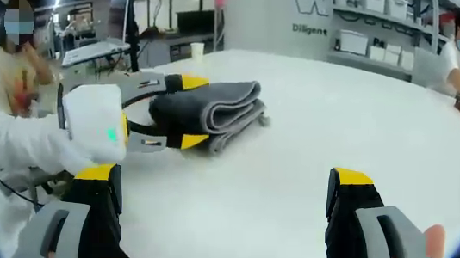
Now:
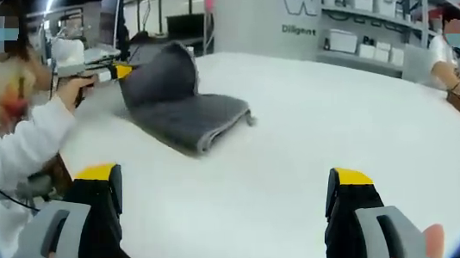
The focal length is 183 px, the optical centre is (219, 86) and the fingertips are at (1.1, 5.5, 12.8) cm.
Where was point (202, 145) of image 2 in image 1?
[216, 146]
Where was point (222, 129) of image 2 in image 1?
[236, 130]
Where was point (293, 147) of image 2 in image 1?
[306, 149]
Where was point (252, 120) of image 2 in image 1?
[265, 121]
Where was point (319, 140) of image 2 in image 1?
[330, 142]
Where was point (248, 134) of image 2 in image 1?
[261, 135]
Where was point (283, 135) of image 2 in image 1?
[296, 137]
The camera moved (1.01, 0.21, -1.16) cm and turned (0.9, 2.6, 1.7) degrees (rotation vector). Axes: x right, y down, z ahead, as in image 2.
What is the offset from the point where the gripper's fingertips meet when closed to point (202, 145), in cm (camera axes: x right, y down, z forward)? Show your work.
In image 1: (216, 146)
Lens distortion: small
Corrected for the turn = (216, 146) rotated by (-0.9, -2.6, -1.7) degrees = (209, 149)
Parallax in x = 209 − 202 = 7 px, too small to triangulate
Depth by eye ≈ 27.8 cm
Right of the camera ≈ -2.6 cm
Down from the camera ≈ 9.3 cm
Offset = (right, down, depth) − fingertips = (-2.6, 9.3, 27.8) − (1.1, 5.5, 12.8) = (-3.7, 3.8, 15.0) cm
Between the fingers? no
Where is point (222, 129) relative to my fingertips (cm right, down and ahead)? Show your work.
In image 1: (236, 130)
Lens distortion: small
Corrected for the turn = (236, 130) rotated by (-0.9, -2.6, -1.7) degrees = (229, 132)
Parallax in x = 229 − 222 = 7 px, too small to triangulate
Depth by eye ≈ 31.3 cm
Right of the camera ≈ 0.6 cm
Down from the camera ≈ 7.5 cm
Offset = (right, down, depth) − fingertips = (0.6, 7.5, 31.3) − (1.1, 5.5, 12.8) = (-0.5, 2.0, 18.5) cm
Between the fingers? no
